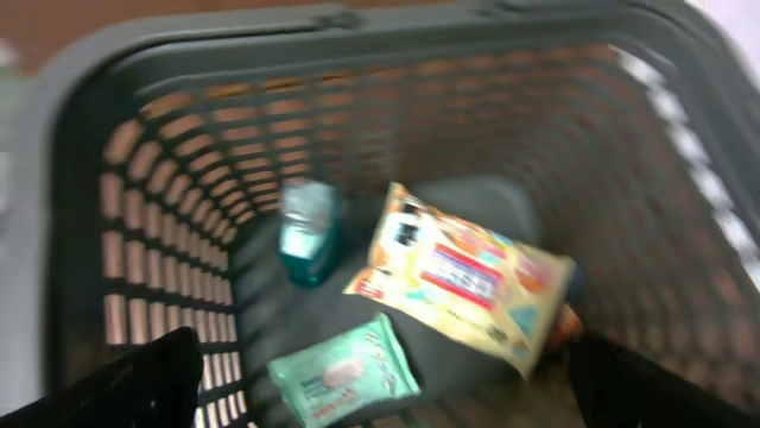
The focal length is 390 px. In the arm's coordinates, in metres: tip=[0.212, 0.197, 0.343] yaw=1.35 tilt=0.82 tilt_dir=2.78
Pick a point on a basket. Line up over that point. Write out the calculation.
Basket: pixel (131, 178)
Going straight down, the gripper lands at: (332, 356)
Offset right in the image ≈ -0.138 m
Offset up in the image ≈ 0.101 m
Image right, in the arm's axes = (cos(yaw), sin(yaw)) = (cos(1.35), sin(1.35)) = (0.219, 0.976)
Image up, in the arm's axes = (-sin(yaw), cos(yaw)) = (-0.976, 0.219)
Move = offset right × image right + offset up × image up = -0.138 × (0.219, 0.976) + 0.101 × (-0.976, 0.219) = (-0.129, -0.113) m
Target = tip + move = (0.212, 0.197) + (-0.129, -0.113) = (0.083, 0.084) m
Length of the move = √((-0.129)² + (-0.113)²) = 0.171 m
Lined up to begin with (within 0.02 m)? 0.171 ≥ 0.02, so no
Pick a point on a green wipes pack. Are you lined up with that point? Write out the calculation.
Green wipes pack: pixel (339, 375)
Going straight down, the gripper lands at: (332, 356)
Offset right in the image ≈ 0.008 m
Offset up in the image ≈ -0.017 m
Image right, in the arm's axes = (cos(yaw), sin(yaw)) = (cos(1.35), sin(1.35)) = (0.219, 0.976)
Image up, in the arm's axes = (-sin(yaw), cos(yaw)) = (-0.976, 0.219)
Move = offset right × image right + offset up × image up = 0.008 × (0.219, 0.976) + (-0.017) × (-0.976, 0.219) = (0.018, 0.004) m
Target = tip + move = (0.212, 0.197) + (0.018, 0.004) = (0.230, 0.201) m
Length of the move = √(0.018² + 0.004²) = 0.018 m
Lined up (within 0.02 m)? 0.018 < 0.02, so yes
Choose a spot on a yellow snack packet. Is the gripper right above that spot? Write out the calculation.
Yellow snack packet: pixel (462, 285)
Going straight down, the gripper lands at: (332, 356)
Offset right in the image ≈ 0.129 m
Offset up in the image ≈ 0.070 m
Image right, in the arm's axes = (cos(yaw), sin(yaw)) = (cos(1.35), sin(1.35)) = (0.219, 0.976)
Image up, in the arm's axes = (-sin(yaw), cos(yaw)) = (-0.976, 0.219)
Move = offset right × image right + offset up × image up = 0.129 × (0.219, 0.976) + 0.070 × (-0.976, 0.219) = (-0.040, 0.141) m
Target = tip + move = (0.212, 0.197) + (-0.040, 0.141) = (0.172, 0.338) m
Length of the move = √((-0.040)² + 0.141²) = 0.147 m
Lined up (within 0.02 m)? 0.147 ≥ 0.02, so no
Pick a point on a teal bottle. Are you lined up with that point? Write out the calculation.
Teal bottle: pixel (311, 232)
Going straight down, the gripper lands at: (332, 356)
Offset right in the image ≈ -0.025 m
Offset up in the image ≈ 0.087 m
Image right, in the arm's axes = (cos(yaw), sin(yaw)) = (cos(1.35), sin(1.35)) = (0.219, 0.976)
Image up, in the arm's axes = (-sin(yaw), cos(yaw)) = (-0.976, 0.219)
Move = offset right × image right + offset up × image up = -0.025 × (0.219, 0.976) + 0.087 × (-0.976, 0.219) = (-0.090, -0.005) m
Target = tip + move = (0.212, 0.197) + (-0.090, -0.005) = (0.122, 0.192) m
Length of the move = √((-0.090)² + (-0.005)²) = 0.090 m
Lined up (within 0.02 m)? 0.090 ≥ 0.02, so no
